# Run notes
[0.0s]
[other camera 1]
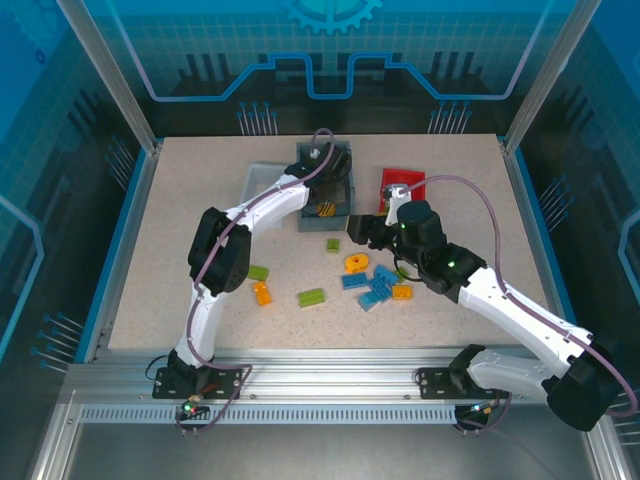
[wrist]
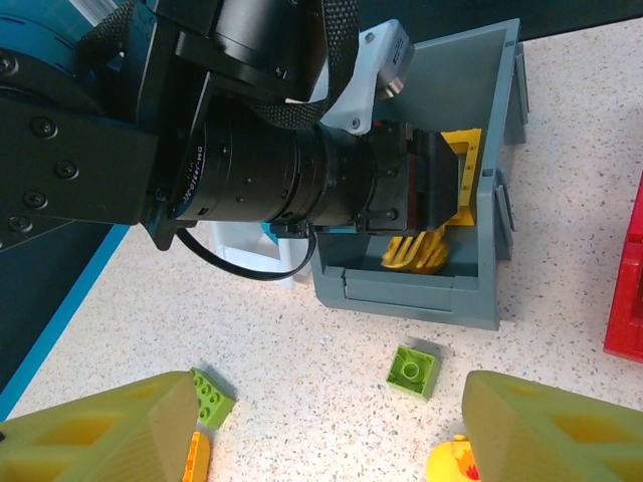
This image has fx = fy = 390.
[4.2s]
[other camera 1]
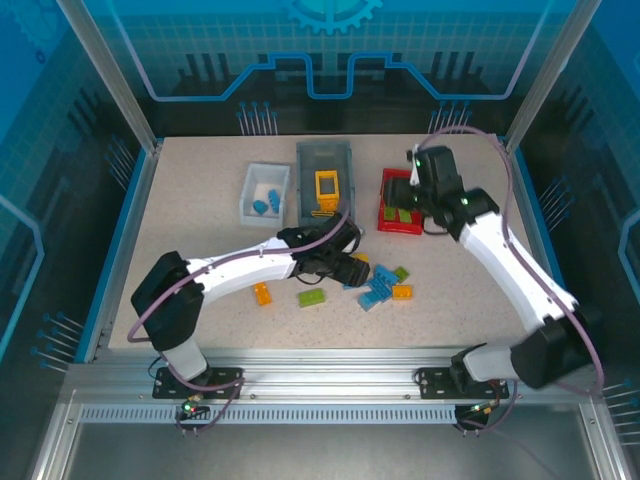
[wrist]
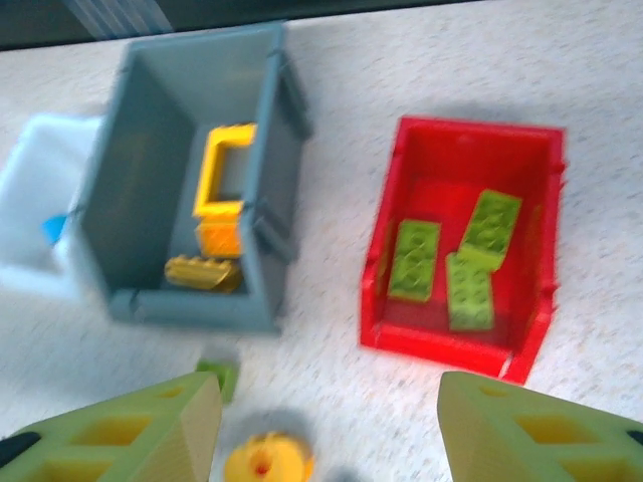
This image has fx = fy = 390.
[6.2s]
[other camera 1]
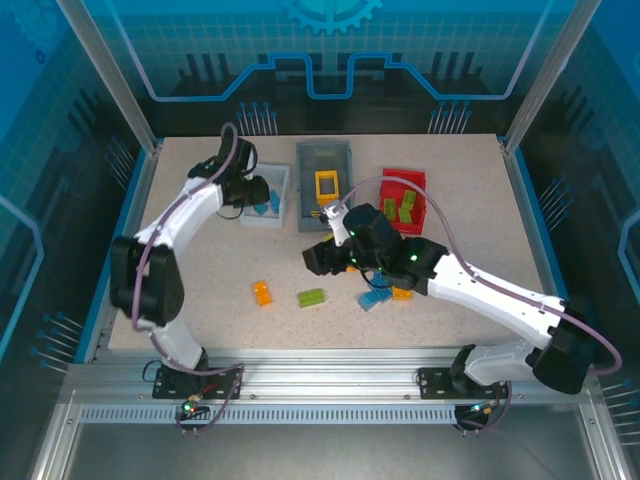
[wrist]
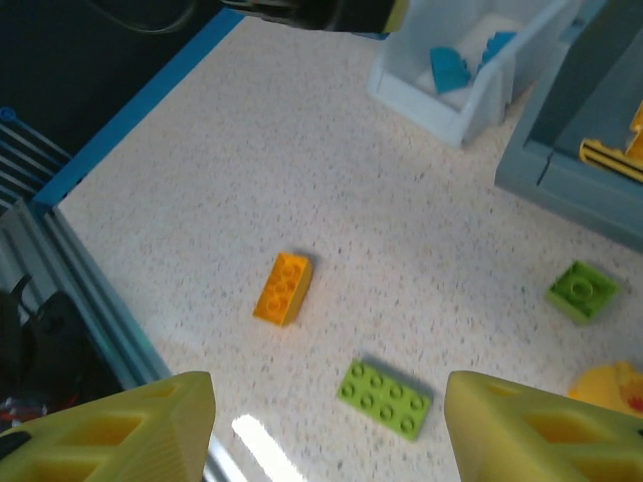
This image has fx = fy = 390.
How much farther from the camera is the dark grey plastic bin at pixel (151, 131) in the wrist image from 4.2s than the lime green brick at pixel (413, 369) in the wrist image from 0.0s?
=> 60 mm
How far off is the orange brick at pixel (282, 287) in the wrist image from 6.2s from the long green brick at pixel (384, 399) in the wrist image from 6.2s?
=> ~129 mm
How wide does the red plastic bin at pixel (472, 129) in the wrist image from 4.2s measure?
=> ~119 mm
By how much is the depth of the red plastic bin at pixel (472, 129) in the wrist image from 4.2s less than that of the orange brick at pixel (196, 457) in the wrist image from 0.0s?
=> 60 mm
